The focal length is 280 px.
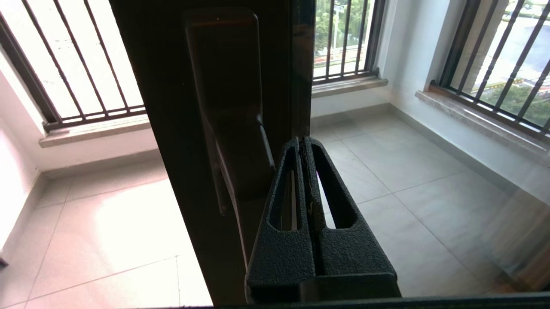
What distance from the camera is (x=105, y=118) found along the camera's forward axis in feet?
5.084
